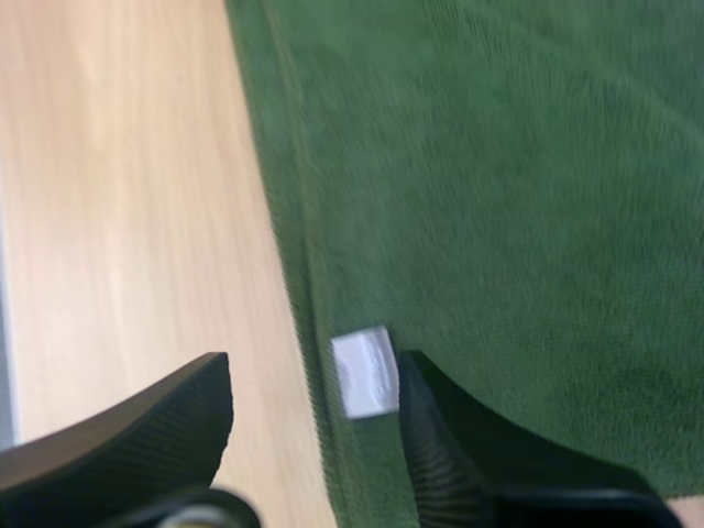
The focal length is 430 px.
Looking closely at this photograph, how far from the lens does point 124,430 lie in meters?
0.072

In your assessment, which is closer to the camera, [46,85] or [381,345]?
[381,345]

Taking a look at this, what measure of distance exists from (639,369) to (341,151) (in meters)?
0.171

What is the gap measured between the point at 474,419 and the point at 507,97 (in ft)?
0.605

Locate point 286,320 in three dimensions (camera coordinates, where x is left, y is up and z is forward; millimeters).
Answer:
(36, -30, 212)

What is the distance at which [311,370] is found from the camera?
0.671 ft

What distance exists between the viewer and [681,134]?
195mm

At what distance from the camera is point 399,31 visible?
0.755 ft

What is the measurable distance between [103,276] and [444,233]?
0.182m

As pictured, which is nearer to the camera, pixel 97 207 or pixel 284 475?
pixel 284 475

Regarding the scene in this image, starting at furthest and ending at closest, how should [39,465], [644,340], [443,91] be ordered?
1. [443,91]
2. [644,340]
3. [39,465]

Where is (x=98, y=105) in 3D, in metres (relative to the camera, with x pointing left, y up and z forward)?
(0.155, 0.093, 0.252)

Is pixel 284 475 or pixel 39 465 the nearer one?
pixel 39 465

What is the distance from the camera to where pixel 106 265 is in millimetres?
231

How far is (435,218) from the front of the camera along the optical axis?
0.208 metres

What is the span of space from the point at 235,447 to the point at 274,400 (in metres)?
0.029

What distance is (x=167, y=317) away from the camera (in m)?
0.221

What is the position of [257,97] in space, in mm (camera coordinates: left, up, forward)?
(56, 91, 236)

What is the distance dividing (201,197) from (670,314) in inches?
9.16

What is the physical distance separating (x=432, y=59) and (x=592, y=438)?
196 millimetres

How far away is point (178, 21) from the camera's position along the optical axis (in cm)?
25.5

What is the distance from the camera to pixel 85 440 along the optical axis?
0.222 ft

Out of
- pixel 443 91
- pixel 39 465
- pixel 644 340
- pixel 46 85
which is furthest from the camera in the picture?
pixel 46 85
